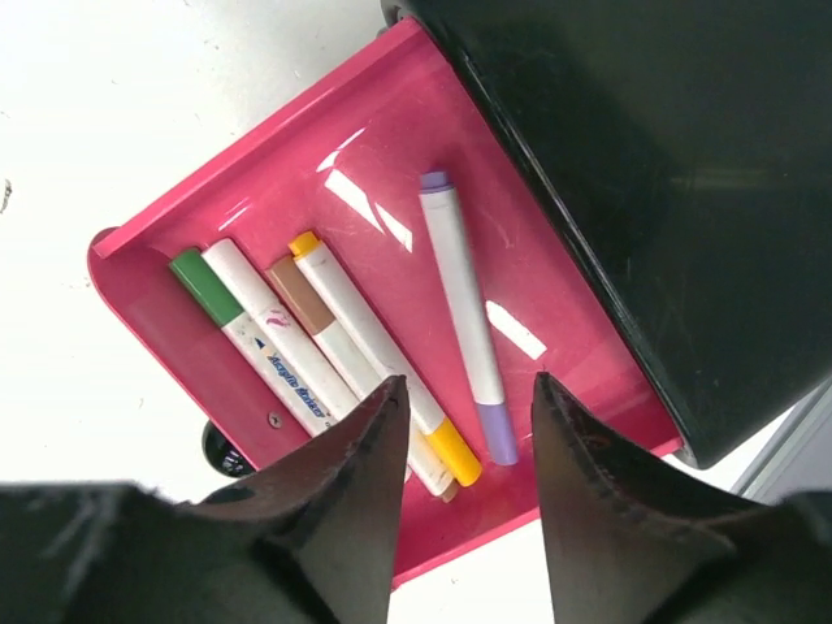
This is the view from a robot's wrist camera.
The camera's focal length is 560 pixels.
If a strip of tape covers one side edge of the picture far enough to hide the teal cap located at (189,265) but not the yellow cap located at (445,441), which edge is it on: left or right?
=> Left.
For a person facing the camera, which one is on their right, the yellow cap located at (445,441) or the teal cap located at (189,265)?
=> The teal cap.
